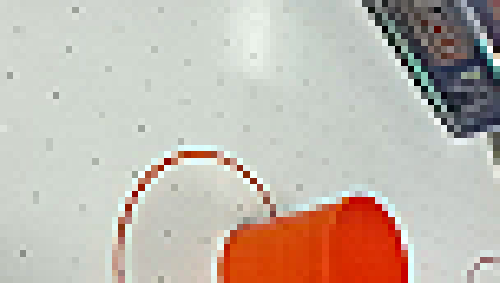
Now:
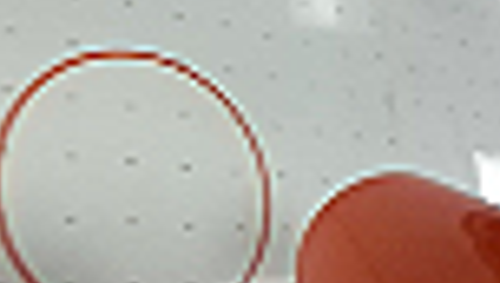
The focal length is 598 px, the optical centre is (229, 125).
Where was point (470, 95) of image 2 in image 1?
[421, 218]
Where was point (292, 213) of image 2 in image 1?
out of view
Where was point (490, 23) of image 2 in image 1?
[441, 162]
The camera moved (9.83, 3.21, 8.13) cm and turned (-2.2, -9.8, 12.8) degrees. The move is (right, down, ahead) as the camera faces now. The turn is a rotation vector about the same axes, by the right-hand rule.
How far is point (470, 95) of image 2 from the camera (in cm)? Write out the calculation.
Same point in image 1: (421, 218)
Lens distortion: small
Corrected for the turn = (421, 218) rotated by (2.2, 9.8, -12.8) degrees = (555, 141)
Shift in x = 555 - 470 = 85 px
Pixels from centre = 555 - 229 = 326 px
Depth = (focal length · move right - pixels from centre · move ahead) / shift = (598 · 9.83 - 326 · 8.13) / 85 = (5878.34 - 2650.38) / 85 = 3227.96 / 85 = 38.0 cm
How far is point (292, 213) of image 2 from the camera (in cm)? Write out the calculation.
Same point in image 1: out of view, so can't triangulate
Depth by eye ≈ 28.3 cm
